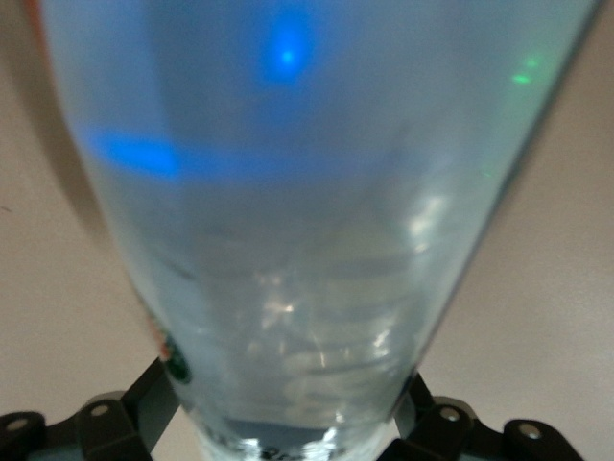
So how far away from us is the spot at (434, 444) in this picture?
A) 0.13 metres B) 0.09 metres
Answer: B) 0.09 metres
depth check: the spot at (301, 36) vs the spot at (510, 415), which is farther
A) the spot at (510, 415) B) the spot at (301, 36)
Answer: A) the spot at (510, 415)
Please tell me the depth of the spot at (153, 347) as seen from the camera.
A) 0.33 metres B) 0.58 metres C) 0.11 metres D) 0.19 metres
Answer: D) 0.19 metres
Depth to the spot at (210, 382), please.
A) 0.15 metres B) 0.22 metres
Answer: A) 0.15 metres
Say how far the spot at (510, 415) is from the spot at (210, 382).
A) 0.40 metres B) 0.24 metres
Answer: B) 0.24 metres
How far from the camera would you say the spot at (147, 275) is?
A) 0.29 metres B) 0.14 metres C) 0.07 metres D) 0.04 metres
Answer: B) 0.14 metres
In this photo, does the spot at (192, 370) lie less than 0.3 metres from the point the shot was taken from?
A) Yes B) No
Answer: A) Yes
